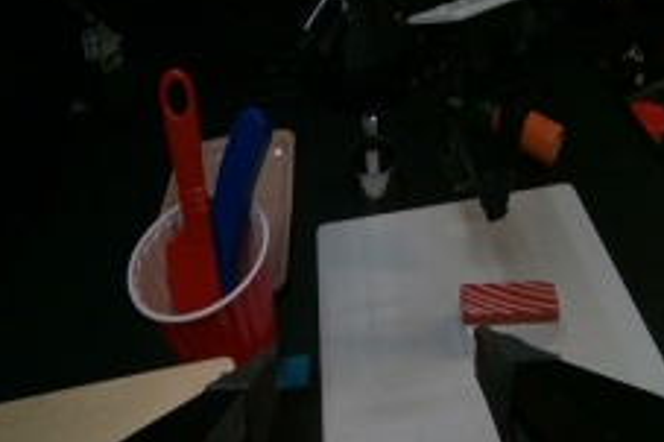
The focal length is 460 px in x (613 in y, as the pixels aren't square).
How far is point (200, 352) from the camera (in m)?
0.32
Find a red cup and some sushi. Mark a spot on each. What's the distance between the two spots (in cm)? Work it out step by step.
Red cup: at (232, 332), depth ≈ 31.7 cm
Sushi: at (522, 305), depth ≈ 36.4 cm
Difference in the image plane ≈ 21.6 cm
Depth difference = 36.4 − 31.7 = 4.7 cm
Distance = √(difference in the image plane² + depth difference²) = √(21.6² + 4.7²) = 22.1 cm
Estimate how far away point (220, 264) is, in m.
0.35
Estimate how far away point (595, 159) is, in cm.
51.0
